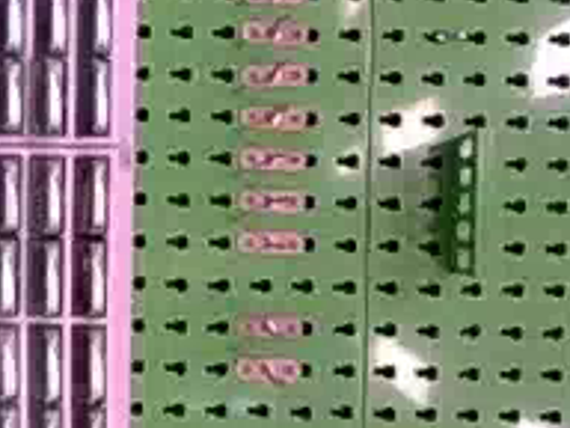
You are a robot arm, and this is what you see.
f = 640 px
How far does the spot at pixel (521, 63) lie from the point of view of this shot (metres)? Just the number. 0.810
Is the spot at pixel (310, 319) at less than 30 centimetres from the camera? nope
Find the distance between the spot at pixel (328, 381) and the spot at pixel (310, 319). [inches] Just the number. 3.1
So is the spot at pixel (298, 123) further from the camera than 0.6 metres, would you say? yep
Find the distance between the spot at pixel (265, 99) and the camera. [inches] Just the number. 30.4
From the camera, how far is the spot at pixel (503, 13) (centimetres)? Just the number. 80.9
